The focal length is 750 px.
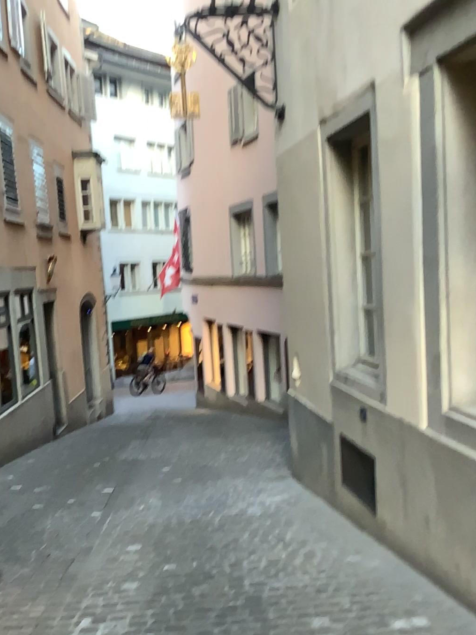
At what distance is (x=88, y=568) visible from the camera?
4690 millimetres

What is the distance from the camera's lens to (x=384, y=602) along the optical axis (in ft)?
12.1

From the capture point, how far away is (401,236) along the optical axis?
4.06m

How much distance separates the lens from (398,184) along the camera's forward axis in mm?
4107

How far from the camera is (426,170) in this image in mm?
3777

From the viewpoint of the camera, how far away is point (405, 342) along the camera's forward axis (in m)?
4.13

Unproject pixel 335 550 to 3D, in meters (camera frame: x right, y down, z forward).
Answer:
(0.61, 1.46, 4.63)

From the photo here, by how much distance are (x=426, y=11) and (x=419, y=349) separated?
5.33 ft

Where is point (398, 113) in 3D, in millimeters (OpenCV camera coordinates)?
(846, -1072, 4049)

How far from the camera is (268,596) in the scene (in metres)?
3.92

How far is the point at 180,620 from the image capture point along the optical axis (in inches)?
143

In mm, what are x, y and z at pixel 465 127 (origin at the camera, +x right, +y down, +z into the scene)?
(1102, -917, 3732)

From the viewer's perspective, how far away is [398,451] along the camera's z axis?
441 centimetres
